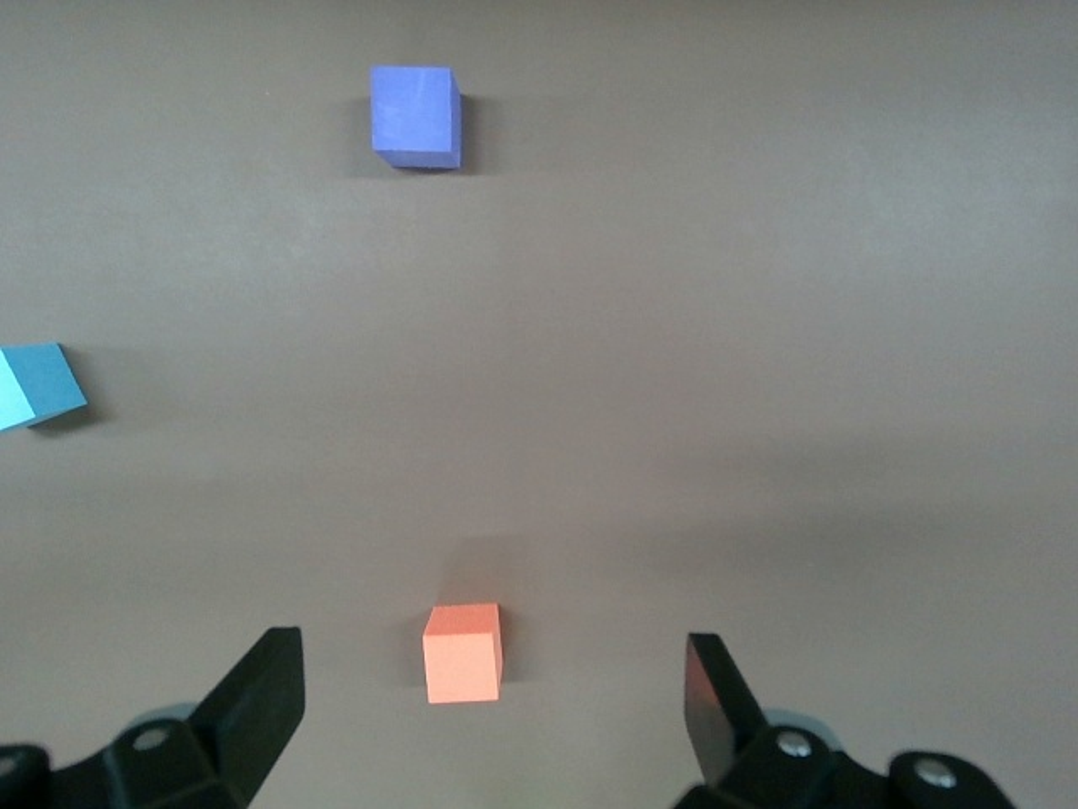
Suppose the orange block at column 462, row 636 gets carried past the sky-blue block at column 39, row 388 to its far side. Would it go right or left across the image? left
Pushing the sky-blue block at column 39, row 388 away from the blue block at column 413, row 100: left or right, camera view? left
